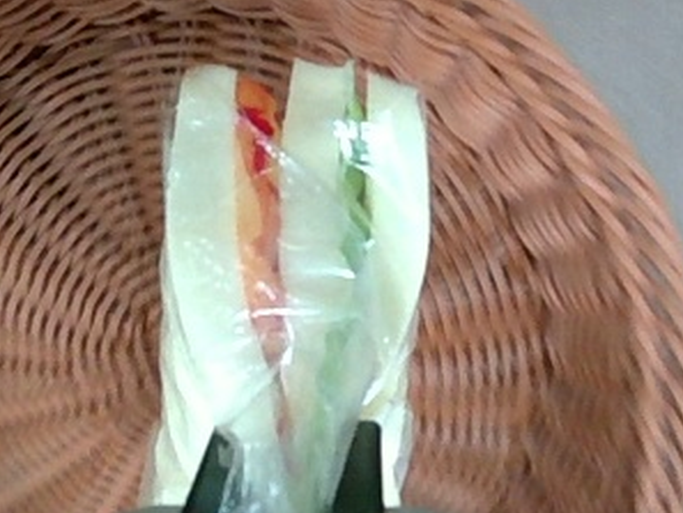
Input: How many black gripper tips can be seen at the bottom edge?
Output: There are two black gripper tips.
Input: Using depth, how far is the sandwich at (293, 261) from the spot at pixel (470, 187)? Roughly is fine.
Output: 12 cm
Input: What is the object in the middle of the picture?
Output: A sandwich in clear plastic wrap
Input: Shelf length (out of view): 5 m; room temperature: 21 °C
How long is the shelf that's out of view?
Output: The shelf is 5 m long.
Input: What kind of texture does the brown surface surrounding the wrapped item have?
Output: Woven, like wicker
Input: Which of the sandwich at (293, 261) and the spot at pixel (672, 83) is the camera farther from?
Output: The spot at pixel (672, 83)
Input: Please report the distance between the lens and the spot at pixel (201, 461). Roughly is fine.
Output: 15 cm
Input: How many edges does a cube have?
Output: Twelve edges
